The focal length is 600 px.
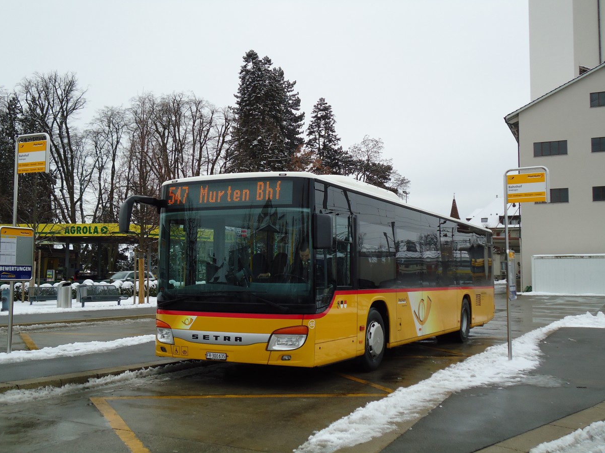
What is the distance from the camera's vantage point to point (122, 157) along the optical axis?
51116 mm

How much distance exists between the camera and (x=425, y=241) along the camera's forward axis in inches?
474

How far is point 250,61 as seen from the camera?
165 ft

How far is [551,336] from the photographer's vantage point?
1493cm

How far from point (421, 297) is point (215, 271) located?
16.2 feet

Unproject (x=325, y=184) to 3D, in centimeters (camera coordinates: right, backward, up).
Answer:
(33, -839, 59)

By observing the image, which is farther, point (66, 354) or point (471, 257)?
point (471, 257)

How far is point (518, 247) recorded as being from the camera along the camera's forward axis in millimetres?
73700

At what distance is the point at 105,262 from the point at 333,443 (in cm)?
6039

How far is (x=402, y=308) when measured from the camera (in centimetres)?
1060

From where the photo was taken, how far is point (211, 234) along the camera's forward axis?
8328 mm

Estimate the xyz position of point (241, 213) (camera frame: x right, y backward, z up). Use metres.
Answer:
(-0.83, -8.19, 0.18)

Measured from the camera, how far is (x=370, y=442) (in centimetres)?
541

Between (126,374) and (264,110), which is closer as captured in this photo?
(126,374)

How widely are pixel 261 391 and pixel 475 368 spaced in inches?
137

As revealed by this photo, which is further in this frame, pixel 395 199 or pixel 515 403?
pixel 395 199

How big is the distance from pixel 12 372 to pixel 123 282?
102 feet

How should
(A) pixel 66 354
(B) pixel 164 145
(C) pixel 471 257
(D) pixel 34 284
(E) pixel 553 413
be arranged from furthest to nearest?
(B) pixel 164 145 > (D) pixel 34 284 > (C) pixel 471 257 > (A) pixel 66 354 > (E) pixel 553 413

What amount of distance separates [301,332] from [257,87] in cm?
4264

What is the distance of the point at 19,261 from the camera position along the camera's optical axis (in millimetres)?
10381

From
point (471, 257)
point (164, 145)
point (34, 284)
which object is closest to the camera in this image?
point (471, 257)

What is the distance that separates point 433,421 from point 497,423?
0.67m

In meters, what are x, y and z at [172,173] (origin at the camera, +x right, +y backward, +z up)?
(-8.72, -40.09, 3.52)
